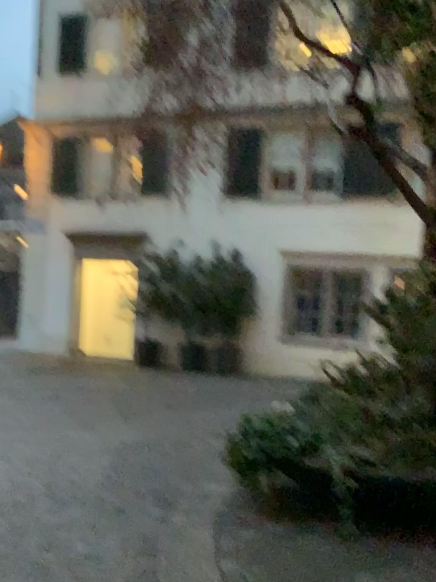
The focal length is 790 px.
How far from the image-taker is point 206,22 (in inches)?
175

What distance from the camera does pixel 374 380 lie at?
500 cm

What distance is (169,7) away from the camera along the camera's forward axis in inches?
171

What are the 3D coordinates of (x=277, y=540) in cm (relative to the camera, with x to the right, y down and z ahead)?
(32, 135, 422)

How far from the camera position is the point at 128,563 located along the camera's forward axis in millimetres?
3943

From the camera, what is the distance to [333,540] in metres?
4.31

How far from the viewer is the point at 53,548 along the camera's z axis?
4.07m

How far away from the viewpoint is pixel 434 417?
15.9 ft

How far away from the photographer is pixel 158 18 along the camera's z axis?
14.1 feet

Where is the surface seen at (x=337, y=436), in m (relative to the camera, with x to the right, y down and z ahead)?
(0.72, 0.87, 4.75)

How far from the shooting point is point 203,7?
14.5ft
